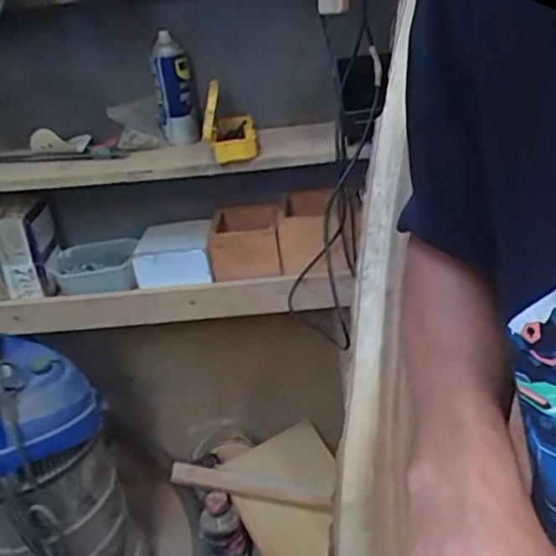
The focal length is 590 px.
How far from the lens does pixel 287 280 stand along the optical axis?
1.077 meters

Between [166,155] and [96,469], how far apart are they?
79.5cm

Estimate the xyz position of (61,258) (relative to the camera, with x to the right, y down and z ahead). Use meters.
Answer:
(-0.422, -0.038, 1.158)

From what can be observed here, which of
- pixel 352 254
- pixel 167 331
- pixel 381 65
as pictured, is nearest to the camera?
pixel 381 65

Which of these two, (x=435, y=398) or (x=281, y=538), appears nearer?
(x=435, y=398)

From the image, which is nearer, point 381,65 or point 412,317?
point 412,317

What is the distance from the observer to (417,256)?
40.2 centimetres

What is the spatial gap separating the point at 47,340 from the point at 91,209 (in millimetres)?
280

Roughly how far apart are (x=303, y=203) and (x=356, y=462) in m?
0.449

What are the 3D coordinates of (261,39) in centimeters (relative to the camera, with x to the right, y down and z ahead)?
(-3.0, -43.1, 107.6)

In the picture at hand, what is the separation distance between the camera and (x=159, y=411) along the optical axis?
155.4 centimetres

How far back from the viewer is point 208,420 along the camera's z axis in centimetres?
155.6

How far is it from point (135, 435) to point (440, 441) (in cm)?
132.0

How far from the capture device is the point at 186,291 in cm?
110.6

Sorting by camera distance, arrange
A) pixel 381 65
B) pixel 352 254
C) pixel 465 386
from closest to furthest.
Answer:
pixel 465 386 → pixel 381 65 → pixel 352 254

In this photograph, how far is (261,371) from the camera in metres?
1.493

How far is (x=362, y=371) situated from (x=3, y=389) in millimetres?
625

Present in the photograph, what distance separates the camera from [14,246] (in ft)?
3.453

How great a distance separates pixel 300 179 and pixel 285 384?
0.554 meters

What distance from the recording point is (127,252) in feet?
3.980

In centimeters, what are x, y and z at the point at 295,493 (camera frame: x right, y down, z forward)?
(4.0, 50.1, 138.1)

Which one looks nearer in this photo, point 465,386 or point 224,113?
point 465,386

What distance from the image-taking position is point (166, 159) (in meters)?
1.011
